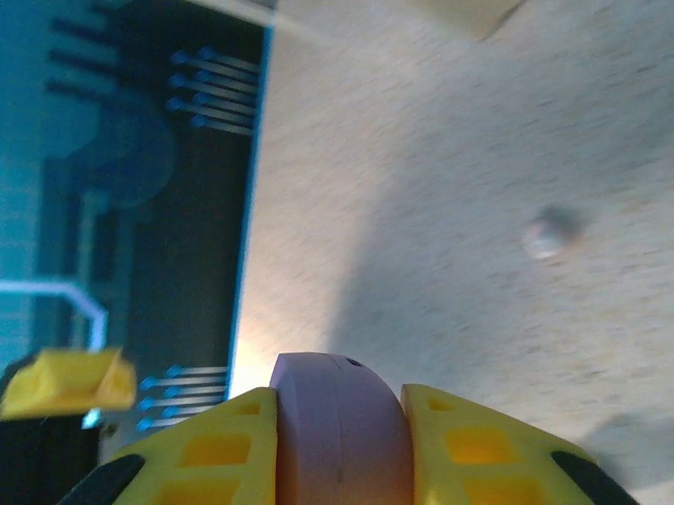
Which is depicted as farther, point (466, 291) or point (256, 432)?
point (466, 291)

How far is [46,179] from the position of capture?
0.594 m

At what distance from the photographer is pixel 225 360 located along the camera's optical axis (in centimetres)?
75.1

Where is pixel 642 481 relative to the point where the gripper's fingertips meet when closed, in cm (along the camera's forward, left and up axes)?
(6.9, -11.9, -5.4)

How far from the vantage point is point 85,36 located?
59.9cm

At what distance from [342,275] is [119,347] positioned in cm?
47.1

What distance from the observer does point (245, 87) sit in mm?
713

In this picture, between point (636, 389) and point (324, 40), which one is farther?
point (324, 40)

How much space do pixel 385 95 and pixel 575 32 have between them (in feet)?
0.552

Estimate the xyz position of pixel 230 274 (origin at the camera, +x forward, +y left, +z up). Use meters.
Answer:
(0.738, 0.194, -0.031)

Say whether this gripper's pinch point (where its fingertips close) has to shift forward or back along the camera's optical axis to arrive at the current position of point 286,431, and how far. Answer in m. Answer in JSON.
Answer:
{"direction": "back", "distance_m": 0.018}

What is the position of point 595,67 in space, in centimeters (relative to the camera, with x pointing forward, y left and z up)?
(19.2, -12.1, 8.9)

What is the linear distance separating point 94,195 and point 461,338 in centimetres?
60.0

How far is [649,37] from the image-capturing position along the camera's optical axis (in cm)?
17.3

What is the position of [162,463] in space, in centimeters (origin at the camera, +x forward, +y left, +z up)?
(6.1, 2.6, -3.1)

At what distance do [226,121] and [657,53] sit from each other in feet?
2.107

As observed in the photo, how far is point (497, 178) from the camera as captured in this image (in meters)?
0.238

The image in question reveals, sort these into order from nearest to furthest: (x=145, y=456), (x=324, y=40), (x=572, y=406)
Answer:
1. (x=145, y=456)
2. (x=572, y=406)
3. (x=324, y=40)

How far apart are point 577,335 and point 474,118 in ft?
0.470

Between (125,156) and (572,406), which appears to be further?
(125,156)

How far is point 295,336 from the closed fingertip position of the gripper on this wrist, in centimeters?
38.9

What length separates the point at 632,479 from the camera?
165 mm

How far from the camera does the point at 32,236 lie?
0.593m

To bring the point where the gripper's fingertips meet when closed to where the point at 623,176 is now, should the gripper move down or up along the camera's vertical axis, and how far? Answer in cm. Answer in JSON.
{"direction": "up", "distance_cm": 7.0}

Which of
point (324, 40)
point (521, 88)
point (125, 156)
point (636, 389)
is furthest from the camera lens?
point (125, 156)

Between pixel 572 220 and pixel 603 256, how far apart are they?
0.91 inches

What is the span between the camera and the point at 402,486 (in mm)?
75
